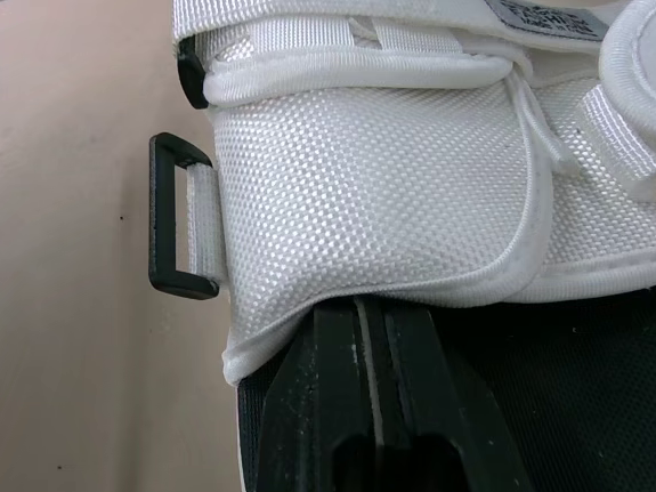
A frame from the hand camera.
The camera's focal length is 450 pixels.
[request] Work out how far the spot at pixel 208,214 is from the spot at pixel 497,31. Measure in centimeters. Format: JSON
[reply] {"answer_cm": 8.1}
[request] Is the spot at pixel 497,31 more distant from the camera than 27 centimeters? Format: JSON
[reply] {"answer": false}
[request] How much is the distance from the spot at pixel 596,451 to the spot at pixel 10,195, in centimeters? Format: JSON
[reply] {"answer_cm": 28.0}
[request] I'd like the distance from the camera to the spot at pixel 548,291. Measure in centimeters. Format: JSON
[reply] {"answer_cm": 9.0}
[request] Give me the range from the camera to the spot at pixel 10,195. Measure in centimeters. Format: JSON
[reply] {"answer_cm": 23.8}
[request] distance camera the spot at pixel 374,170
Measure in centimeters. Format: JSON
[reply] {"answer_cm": 8.5}
